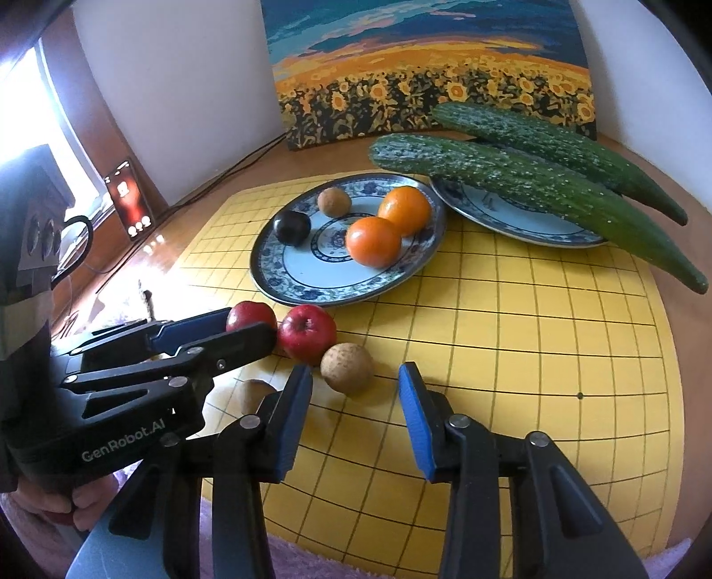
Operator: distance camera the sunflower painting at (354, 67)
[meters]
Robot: 0.290 meters
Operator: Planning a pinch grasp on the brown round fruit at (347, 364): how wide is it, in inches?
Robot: 0.9 inches
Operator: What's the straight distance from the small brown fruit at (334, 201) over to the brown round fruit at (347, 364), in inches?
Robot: 5.3 inches
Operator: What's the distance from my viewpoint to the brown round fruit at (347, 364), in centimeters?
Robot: 11.9 centimeters
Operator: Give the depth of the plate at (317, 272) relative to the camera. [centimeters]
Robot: 18.4 centimeters
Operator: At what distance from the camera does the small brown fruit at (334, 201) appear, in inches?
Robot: 8.0 inches
